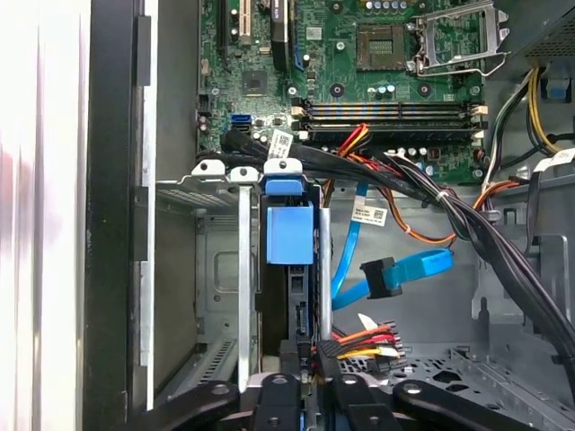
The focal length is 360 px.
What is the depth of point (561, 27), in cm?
23.6
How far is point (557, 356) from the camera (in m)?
0.19
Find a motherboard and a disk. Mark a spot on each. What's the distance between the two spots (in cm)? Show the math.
Motherboard: pixel (359, 54), depth ≈ 30.5 cm
Disk: pixel (289, 235), depth ≈ 16.1 cm
Offset across the image ≈ 16.2 cm
Depth offset = 30.5 − 16.1 = 14.4 cm
Straight-line distance = √(offset across the image² + depth offset²) = √(16.2² + 14.4²) = 21.7 cm
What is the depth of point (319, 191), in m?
0.17
